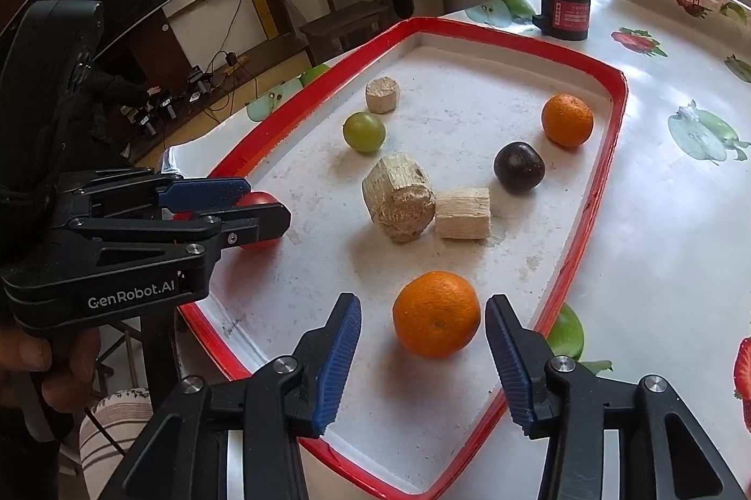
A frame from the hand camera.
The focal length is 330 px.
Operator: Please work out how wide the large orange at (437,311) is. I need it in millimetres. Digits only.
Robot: 34
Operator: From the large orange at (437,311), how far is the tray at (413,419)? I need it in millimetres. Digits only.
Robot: 52
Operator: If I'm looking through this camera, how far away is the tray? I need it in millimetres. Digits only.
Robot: 121
